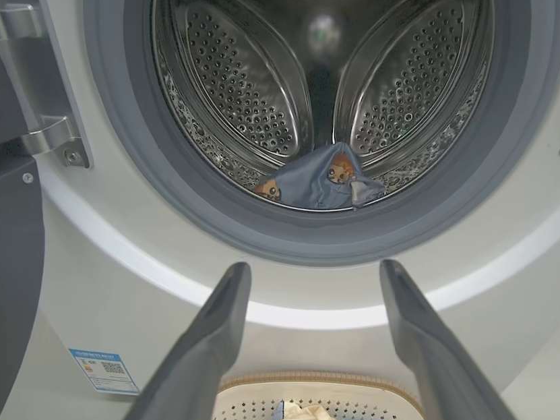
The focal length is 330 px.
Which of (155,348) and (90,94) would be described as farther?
(155,348)

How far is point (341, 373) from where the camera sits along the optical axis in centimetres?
37.1

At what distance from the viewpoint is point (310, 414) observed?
366mm

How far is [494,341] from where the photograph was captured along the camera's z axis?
32.6cm

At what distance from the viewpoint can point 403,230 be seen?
0.30 m

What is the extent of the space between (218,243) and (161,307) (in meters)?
0.09

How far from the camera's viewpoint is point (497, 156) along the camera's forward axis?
0.805ft

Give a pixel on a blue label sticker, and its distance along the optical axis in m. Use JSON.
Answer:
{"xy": [104, 369], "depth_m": 0.407}

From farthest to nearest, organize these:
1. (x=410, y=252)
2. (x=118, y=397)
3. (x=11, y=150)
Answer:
(x=118, y=397) → (x=410, y=252) → (x=11, y=150)

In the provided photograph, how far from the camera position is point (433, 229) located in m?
0.29

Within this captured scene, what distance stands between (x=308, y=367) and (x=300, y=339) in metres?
0.05

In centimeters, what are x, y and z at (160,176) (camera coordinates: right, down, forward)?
(-9.8, -2.8, 28.3)

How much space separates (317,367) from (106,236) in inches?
10.30

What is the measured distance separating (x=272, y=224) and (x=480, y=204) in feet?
0.62

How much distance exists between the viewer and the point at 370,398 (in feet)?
1.22

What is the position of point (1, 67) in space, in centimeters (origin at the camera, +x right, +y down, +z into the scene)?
(-16.1, -8.3, 19.7)

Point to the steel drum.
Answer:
(322,94)

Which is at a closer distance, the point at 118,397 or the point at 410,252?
the point at 410,252

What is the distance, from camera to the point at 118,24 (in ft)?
0.70
